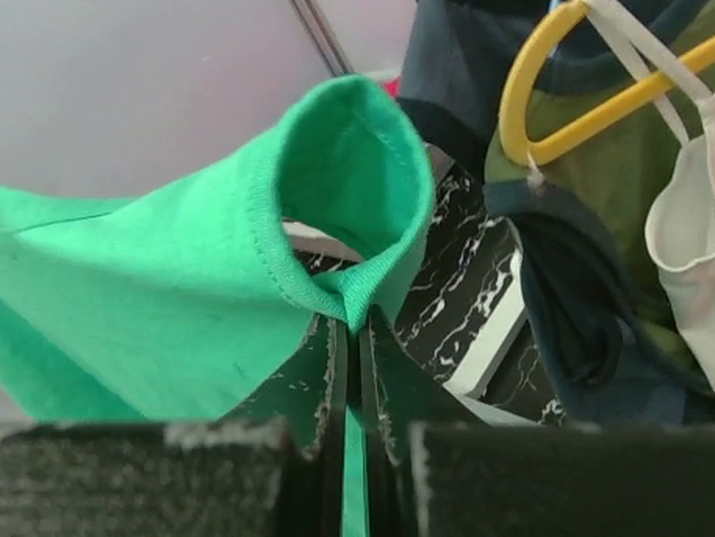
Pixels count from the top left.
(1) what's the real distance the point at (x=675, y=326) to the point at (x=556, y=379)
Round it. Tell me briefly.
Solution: approx 4 inches
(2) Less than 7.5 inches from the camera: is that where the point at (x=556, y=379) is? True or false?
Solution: False
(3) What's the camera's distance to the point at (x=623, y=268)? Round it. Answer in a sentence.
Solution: Its depth is about 15 inches.
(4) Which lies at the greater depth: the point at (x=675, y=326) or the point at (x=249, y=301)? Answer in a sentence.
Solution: I'd go with the point at (x=675, y=326).
